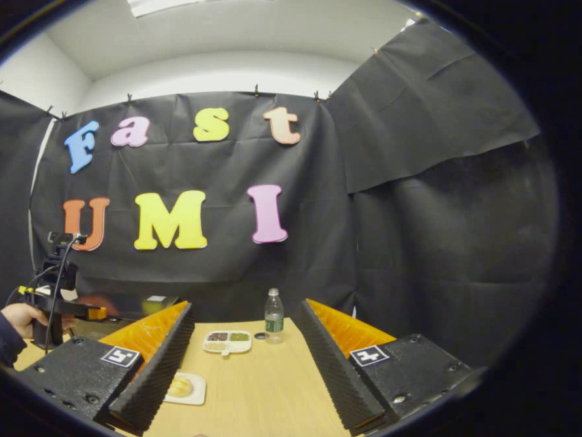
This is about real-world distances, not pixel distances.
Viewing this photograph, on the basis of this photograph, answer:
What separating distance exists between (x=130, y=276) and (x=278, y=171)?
0.920m

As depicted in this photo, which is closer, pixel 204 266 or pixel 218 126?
pixel 204 266

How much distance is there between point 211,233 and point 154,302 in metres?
0.472

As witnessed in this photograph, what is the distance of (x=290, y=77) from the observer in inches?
61.47

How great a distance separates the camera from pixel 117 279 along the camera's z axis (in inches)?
26.87

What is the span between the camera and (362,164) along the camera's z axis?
95.6cm

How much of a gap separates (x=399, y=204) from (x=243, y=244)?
68.6 centimetres

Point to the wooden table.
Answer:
(256, 395)

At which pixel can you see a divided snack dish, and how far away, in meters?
(226, 341), 0.549 meters

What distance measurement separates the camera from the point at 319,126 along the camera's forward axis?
45.61 inches

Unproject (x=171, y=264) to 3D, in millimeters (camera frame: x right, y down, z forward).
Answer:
(-517, 234, 801)

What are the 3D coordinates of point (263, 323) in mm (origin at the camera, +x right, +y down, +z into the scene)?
(-86, 461, 720)

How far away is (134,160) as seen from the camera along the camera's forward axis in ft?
2.629

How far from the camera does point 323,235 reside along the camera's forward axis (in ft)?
3.360

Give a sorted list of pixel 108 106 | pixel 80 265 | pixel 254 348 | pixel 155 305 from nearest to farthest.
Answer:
1. pixel 155 305
2. pixel 254 348
3. pixel 80 265
4. pixel 108 106

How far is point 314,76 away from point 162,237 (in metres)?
2.121

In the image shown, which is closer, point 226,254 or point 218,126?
point 226,254

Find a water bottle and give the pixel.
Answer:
(273, 315)

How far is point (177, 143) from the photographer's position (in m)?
0.909

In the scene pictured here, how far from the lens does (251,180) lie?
987mm
